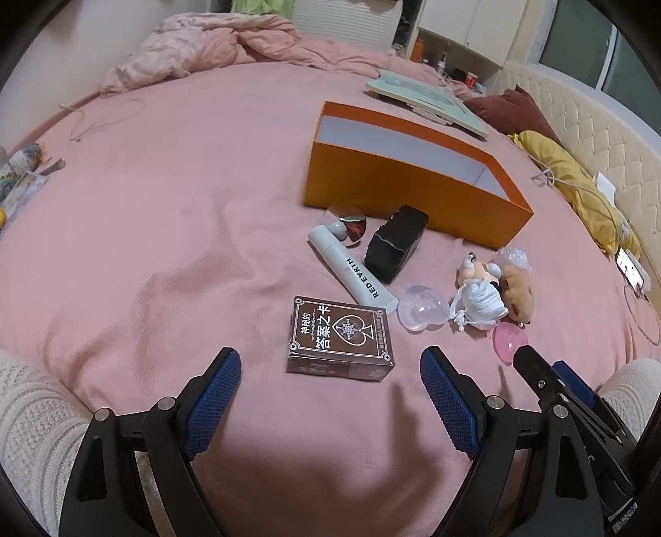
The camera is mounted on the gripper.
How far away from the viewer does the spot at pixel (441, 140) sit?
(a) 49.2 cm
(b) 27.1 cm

b

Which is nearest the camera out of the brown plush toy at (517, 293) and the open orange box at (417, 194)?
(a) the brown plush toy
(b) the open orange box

a

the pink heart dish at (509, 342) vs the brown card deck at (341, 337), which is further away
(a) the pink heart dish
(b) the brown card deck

a

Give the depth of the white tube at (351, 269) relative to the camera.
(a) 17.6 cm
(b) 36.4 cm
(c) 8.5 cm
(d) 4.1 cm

a

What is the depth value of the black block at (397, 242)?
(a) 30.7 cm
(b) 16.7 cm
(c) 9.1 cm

b

